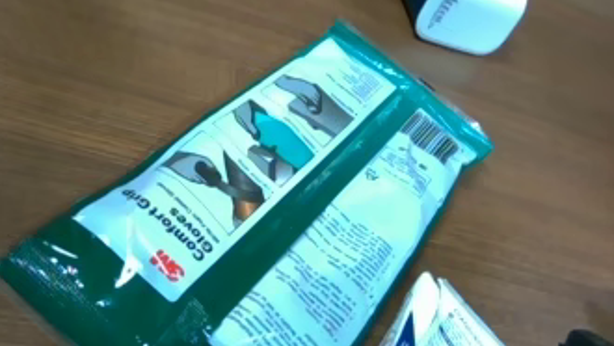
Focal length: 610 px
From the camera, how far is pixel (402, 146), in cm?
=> 38.4 centimeters
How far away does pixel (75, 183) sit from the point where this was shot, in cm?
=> 28.2 centimeters
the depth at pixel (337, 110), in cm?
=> 38.2 centimeters
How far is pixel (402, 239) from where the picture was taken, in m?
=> 0.340 meters
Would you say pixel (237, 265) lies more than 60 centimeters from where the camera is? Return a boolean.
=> False
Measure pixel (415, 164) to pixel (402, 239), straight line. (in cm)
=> 5.8 centimeters
